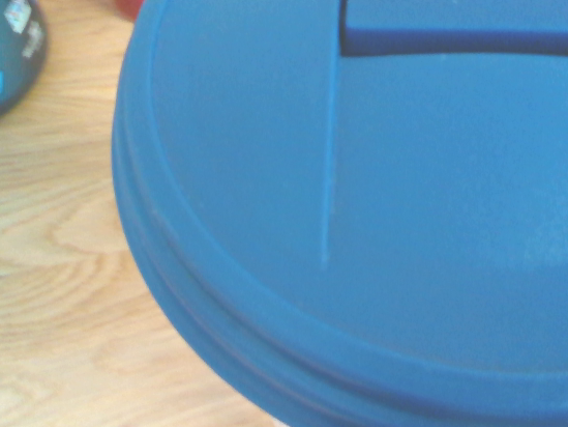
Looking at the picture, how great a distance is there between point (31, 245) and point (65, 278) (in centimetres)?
3.0

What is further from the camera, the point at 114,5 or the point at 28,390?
the point at 114,5

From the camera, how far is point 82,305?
345 mm

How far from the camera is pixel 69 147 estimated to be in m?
0.387

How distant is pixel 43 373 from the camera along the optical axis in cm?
32.9

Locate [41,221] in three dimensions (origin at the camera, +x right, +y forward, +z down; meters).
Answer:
(-0.140, 0.366, 0.004)

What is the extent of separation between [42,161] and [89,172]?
1.18 inches

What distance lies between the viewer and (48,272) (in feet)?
1.159

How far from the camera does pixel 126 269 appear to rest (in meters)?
0.355

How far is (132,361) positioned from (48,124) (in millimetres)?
162

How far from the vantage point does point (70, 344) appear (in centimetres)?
33.6

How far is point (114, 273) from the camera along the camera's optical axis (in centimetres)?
35.4

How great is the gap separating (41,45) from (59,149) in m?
0.067

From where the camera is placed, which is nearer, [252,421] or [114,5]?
[252,421]

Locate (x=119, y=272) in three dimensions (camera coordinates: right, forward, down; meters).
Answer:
(-0.092, 0.354, 0.033)

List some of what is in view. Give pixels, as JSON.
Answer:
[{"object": "blue lid", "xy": [387, 198]}]

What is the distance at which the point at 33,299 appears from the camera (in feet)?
1.136
